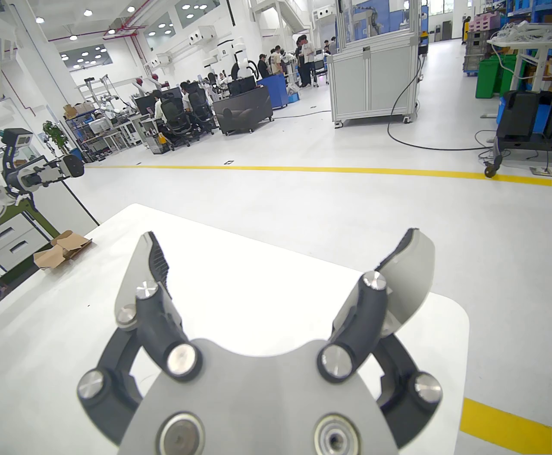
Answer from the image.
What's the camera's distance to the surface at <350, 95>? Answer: 243cm.
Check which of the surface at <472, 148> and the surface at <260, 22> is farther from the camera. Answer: The surface at <260, 22>.
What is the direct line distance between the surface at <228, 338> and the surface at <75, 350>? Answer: 31cm.
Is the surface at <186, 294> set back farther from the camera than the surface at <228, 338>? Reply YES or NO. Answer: YES.
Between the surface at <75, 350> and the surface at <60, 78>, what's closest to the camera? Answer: The surface at <75, 350>.
